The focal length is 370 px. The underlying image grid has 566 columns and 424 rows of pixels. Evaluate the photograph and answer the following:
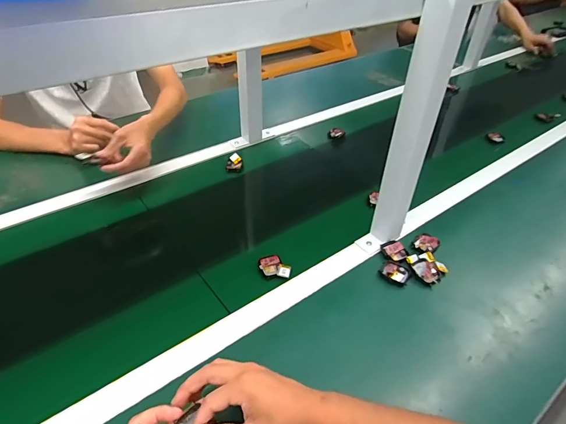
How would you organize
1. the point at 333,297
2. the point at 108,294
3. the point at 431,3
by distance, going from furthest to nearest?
1. the point at 108,294
2. the point at 333,297
3. the point at 431,3

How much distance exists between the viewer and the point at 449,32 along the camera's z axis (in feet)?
1.40

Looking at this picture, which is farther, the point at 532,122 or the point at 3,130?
the point at 532,122

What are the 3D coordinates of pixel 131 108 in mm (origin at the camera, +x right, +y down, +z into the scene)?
(-442, -304, 1079)

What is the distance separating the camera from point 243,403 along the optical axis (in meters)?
0.35

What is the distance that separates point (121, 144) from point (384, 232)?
52.4 cm

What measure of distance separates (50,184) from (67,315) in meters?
0.63

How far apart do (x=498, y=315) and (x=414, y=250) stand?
15.2 cm

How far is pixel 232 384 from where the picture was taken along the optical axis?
365mm

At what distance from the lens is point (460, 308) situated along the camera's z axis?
549mm

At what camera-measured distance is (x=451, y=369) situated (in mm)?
482

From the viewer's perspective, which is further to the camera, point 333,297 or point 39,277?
point 39,277

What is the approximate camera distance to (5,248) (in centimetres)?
71.3

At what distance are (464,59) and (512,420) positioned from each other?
1171 mm

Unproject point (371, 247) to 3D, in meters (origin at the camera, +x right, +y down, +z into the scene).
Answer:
(0.153, 0.062, 0.633)

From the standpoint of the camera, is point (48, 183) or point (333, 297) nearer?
point (333, 297)

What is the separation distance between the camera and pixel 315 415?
367mm

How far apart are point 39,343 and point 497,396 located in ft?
4.16

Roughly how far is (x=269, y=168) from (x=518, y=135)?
2.321 feet

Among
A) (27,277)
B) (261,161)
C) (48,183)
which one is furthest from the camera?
(27,277)

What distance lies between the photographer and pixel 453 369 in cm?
48.2

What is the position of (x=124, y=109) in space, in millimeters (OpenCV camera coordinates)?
(-458, -296, 1063)

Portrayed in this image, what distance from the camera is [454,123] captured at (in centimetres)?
134.6
